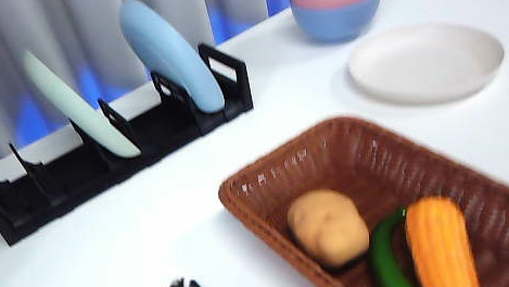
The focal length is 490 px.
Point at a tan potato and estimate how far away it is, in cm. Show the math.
Position in the image: (328, 225)
Endpoints: (307, 192), (348, 262)
Apparent span = √((348 − 307)² + (262 − 192)²) = 81 px
Real span ≈ 8.0 cm
Depth = focal length × real span ÷ apparent span = 490 × 8.0 ÷ 81 = 48.4 cm
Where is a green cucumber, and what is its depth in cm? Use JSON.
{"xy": [396, 286], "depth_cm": 41.0}
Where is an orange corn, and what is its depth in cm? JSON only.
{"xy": [445, 265], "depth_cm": 39.8}
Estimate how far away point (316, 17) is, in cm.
78.0
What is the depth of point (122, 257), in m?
0.58
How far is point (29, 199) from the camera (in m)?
0.67
